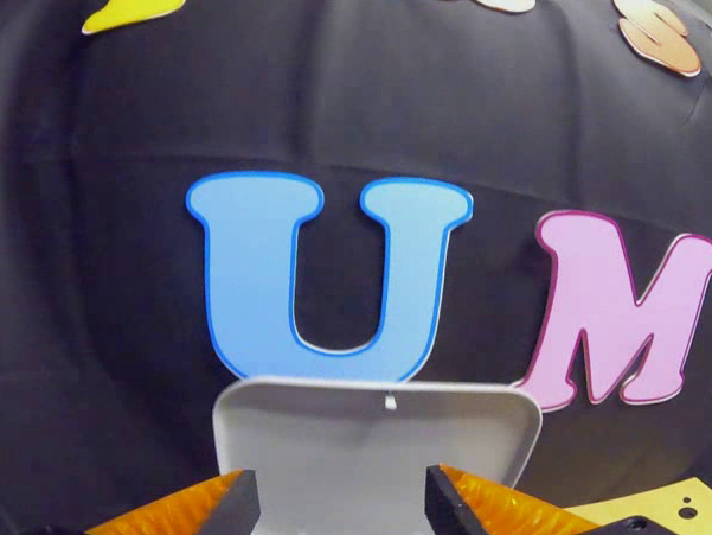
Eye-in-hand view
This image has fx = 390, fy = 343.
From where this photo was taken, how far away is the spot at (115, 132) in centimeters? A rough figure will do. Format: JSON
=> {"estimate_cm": 42}
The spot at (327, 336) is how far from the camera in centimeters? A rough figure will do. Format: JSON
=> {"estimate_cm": 46}
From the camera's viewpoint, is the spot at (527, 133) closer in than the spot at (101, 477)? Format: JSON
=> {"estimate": true}
